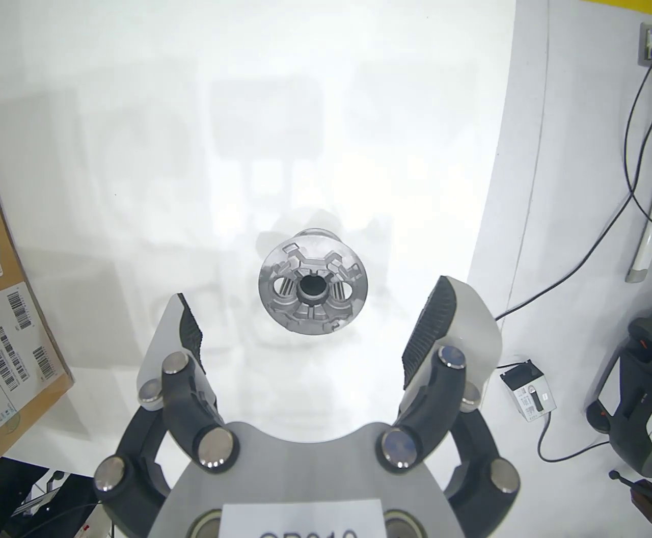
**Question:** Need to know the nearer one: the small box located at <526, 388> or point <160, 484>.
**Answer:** Point <160, 484>

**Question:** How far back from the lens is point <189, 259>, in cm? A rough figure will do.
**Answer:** 19 centimeters

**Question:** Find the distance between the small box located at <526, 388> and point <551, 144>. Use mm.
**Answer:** 821 millimeters

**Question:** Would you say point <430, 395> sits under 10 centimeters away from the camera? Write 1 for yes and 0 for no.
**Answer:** 1

